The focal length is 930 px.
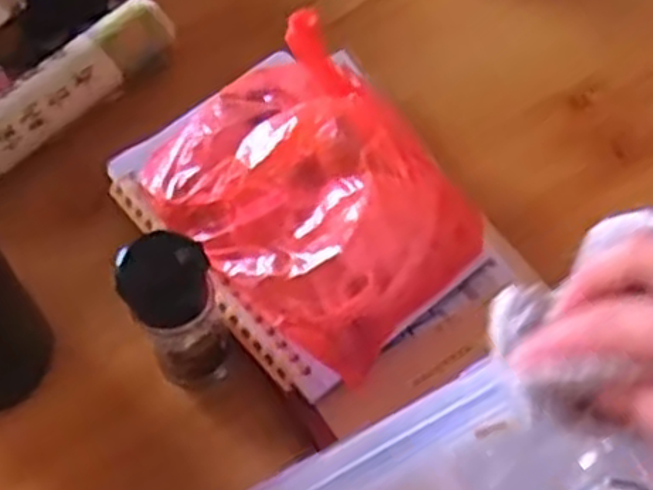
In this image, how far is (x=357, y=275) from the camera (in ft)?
1.467

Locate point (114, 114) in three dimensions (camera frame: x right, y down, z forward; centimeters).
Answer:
(-13.6, -8.4, 59.6)

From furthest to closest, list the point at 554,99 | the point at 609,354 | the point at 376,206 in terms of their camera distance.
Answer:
the point at 554,99 > the point at 376,206 > the point at 609,354

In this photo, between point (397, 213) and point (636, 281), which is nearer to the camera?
point (636, 281)

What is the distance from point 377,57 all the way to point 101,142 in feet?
0.600

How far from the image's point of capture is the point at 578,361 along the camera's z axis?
12.58 inches

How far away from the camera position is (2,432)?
1.572ft

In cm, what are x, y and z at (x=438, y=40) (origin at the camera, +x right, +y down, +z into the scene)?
(7.0, -12.8, 58.9)

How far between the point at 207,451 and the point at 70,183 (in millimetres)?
202

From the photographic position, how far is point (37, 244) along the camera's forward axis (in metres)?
0.550

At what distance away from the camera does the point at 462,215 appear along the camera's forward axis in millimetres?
481

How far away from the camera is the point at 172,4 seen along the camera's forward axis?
0.612 m

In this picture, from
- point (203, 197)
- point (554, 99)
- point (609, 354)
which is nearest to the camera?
point (609, 354)

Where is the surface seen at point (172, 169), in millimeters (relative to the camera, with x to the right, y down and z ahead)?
(-80, -39, 484)

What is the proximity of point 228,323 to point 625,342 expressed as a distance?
224mm

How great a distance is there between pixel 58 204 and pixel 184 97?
0.107m

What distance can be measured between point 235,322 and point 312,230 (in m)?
0.067

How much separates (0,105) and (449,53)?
0.272m

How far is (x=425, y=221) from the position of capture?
44.7 cm

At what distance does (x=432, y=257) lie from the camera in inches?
17.76

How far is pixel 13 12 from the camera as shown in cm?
58.3

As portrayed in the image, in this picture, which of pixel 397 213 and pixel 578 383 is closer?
pixel 578 383

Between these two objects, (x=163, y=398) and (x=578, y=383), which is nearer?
(x=578, y=383)
